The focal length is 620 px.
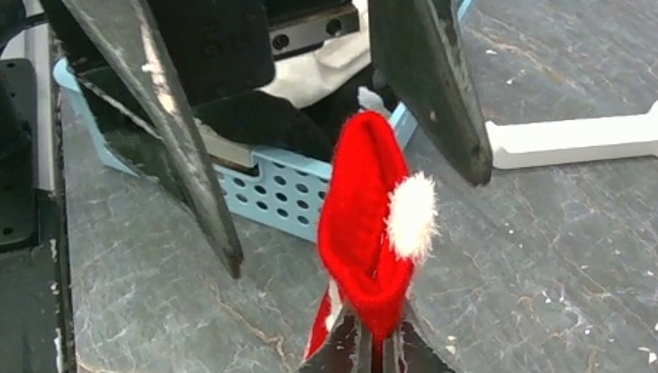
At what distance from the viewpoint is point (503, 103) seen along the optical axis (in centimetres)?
53.8

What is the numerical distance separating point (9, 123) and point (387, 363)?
41.5cm

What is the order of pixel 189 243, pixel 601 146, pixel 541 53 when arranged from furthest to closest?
pixel 541 53 → pixel 601 146 → pixel 189 243

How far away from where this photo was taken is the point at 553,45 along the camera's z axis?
2.001ft

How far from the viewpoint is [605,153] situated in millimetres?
486

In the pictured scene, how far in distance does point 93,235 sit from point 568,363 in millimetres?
314

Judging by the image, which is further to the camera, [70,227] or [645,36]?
[645,36]

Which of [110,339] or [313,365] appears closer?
[313,365]

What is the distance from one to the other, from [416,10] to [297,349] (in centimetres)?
24.3

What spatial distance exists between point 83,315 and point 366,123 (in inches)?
10.89

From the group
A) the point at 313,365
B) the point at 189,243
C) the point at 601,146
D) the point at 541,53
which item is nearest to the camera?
the point at 313,365

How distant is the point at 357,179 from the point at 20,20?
1.071ft

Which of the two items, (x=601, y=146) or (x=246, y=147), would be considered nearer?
(x=246, y=147)

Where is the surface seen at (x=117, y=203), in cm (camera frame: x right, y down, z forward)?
(-14.3, 1.3, 43.8)

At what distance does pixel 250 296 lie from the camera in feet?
1.267

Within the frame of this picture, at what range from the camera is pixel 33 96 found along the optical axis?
0.503 meters

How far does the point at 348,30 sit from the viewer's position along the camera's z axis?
226mm

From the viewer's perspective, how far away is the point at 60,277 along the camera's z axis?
1.293 feet

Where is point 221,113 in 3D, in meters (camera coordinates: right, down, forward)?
(-0.057, -0.039, 0.350)

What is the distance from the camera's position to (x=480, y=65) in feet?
1.897

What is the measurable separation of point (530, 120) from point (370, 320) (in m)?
0.449

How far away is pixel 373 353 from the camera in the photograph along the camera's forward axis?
10.5 cm

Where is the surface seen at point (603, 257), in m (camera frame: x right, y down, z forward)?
(0.195, 0.051, 0.419)
